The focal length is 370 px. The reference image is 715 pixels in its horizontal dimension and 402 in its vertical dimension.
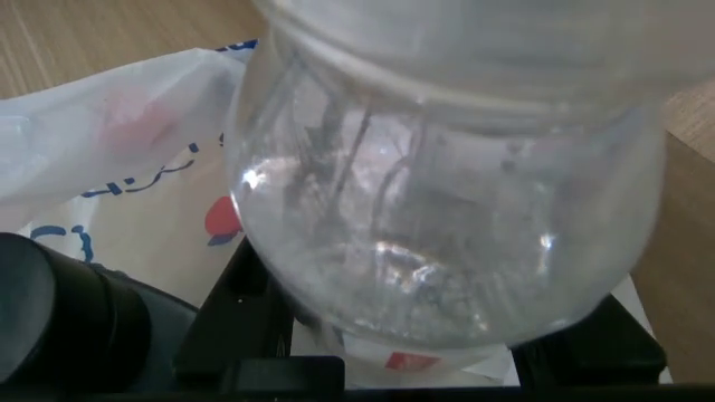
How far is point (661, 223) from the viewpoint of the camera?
18.4 centimetres

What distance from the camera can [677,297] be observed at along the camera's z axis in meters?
0.163

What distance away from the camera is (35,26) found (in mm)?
235

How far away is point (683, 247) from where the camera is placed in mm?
176

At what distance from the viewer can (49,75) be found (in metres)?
0.215

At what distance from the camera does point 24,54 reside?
22.2 cm

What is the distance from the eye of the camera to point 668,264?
6.76 inches

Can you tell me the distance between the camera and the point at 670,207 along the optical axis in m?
0.189

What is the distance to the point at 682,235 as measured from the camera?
0.590 feet
